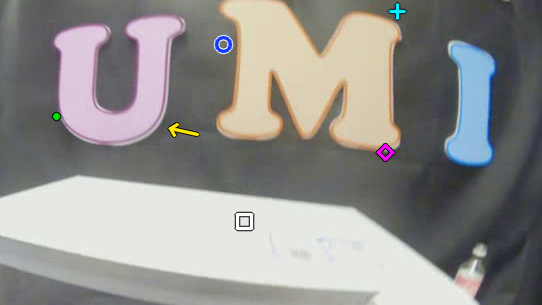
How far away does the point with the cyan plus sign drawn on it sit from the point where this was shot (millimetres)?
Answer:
About 608 mm
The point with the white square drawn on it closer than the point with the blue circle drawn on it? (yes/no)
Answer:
Yes
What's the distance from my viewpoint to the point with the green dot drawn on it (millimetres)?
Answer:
About 551 mm
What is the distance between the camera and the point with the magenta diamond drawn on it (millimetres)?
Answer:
About 607 mm
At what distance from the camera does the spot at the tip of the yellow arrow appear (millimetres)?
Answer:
About 576 mm
